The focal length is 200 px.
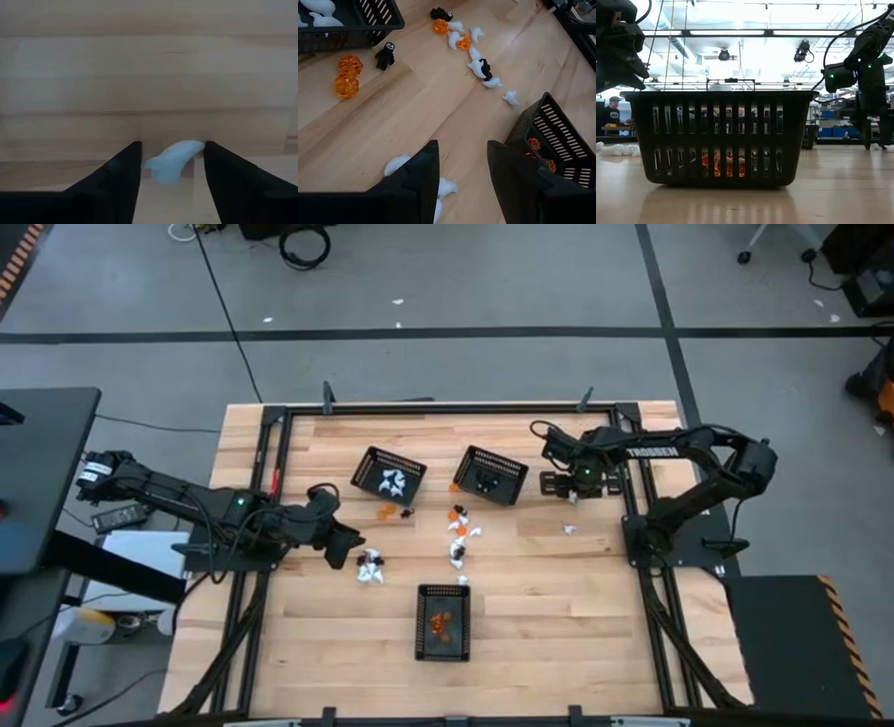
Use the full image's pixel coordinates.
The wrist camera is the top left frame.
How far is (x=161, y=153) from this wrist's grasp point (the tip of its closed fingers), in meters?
0.008

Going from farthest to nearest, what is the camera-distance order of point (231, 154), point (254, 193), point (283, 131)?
point (283, 131)
point (231, 154)
point (254, 193)

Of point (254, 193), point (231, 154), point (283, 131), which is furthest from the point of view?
point (283, 131)

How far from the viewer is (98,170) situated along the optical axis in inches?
2.82

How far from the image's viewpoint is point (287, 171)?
4.48 inches

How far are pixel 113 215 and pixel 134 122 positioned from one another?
55mm

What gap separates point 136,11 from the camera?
3.61 inches

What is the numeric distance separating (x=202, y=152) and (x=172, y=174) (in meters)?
0.020

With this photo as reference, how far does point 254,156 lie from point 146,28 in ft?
0.292

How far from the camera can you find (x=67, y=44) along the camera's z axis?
9.7cm

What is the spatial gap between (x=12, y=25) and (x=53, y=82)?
0.100 ft

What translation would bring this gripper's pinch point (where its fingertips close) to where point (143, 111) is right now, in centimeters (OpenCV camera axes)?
(-1.6, -1.9, -0.3)

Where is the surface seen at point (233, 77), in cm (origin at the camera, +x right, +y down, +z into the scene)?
(4.1, -1.7, 9.9)

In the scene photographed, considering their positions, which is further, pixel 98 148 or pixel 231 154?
pixel 98 148

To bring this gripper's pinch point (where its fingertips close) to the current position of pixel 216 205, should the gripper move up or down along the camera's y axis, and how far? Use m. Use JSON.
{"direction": "down", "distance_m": 0.024}

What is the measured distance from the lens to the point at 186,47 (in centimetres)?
9.6

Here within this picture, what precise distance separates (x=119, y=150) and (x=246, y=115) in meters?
0.070

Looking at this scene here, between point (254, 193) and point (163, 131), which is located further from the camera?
point (163, 131)

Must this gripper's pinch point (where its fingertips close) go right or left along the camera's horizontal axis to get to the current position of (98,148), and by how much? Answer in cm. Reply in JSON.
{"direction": "left", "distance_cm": 4.1}

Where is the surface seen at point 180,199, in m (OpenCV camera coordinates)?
(0.019, 0.052, 0.120)

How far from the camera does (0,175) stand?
120 mm

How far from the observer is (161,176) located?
11.2 cm

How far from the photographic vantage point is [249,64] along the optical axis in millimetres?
97

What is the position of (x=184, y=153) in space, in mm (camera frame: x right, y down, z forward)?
(19, 22, 107)

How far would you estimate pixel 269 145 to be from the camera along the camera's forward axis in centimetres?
10.9

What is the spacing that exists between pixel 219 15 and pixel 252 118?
5.4cm

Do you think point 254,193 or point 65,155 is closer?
point 254,193
